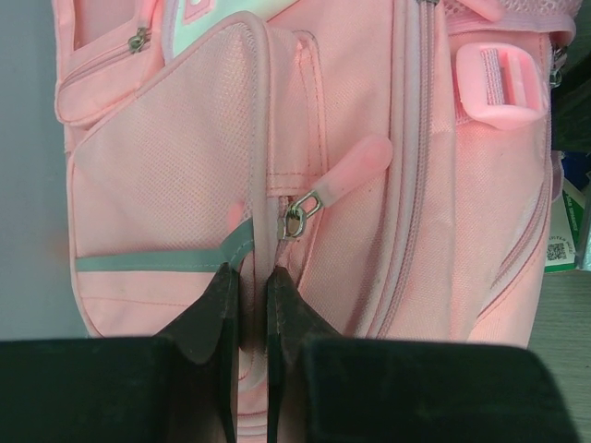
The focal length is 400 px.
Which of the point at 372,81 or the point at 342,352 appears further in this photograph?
the point at 372,81

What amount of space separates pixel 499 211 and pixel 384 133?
59mm

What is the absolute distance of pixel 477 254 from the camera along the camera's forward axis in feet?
0.522

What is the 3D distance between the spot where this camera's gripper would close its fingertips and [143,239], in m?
0.047

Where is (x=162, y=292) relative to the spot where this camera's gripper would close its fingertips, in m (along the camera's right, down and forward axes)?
(-0.038, 0.010, 0.011)

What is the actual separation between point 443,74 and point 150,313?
0.491 feet

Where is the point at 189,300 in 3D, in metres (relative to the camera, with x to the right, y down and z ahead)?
(-0.042, 0.031, 0.154)

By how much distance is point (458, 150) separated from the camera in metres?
0.157

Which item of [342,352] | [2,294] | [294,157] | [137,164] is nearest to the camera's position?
[342,352]

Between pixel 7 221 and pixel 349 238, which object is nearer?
pixel 349 238

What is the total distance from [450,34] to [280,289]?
0.123m

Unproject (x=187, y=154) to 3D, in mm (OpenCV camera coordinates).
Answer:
(-39, -24, 139)

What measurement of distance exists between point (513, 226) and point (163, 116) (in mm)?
144

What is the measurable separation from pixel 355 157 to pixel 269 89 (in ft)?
0.118

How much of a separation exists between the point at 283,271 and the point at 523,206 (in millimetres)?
107

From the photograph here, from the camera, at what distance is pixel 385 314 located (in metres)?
0.141

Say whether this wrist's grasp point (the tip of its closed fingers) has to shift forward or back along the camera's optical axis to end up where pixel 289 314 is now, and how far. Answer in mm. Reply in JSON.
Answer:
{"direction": "back", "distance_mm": 55}

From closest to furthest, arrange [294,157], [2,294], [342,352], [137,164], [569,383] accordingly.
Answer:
[342,352] → [294,157] → [137,164] → [569,383] → [2,294]

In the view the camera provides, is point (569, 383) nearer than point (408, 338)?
No

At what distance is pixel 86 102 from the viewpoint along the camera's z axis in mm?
182

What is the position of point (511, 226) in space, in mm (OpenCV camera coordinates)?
(85, 2, 167)

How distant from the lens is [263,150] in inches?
4.84

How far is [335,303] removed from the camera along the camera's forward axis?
0.143 m

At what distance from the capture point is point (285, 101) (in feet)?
0.426

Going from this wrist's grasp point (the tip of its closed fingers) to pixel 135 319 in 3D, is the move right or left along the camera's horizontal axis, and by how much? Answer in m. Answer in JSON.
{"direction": "left", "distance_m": 0.054}

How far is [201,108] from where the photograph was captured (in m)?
0.134

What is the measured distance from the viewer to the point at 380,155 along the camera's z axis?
0.137 meters
